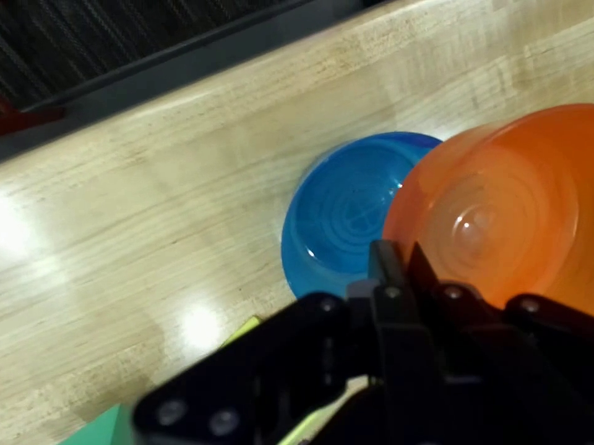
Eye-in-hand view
> Find the blue bowl and give the pixel. Return JSON.
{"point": [334, 217]}
> i need the depth for the orange bowl located at (513, 211)
In mm, please. Return JSON.
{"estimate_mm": 199}
